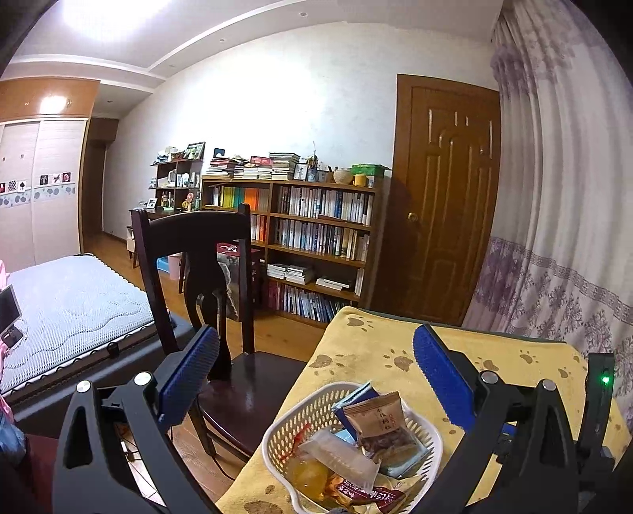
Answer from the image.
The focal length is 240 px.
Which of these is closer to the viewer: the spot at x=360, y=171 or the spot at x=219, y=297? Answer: spot at x=219, y=297
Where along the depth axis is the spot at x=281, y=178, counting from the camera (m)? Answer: 1.78
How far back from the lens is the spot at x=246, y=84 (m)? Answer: 2.02
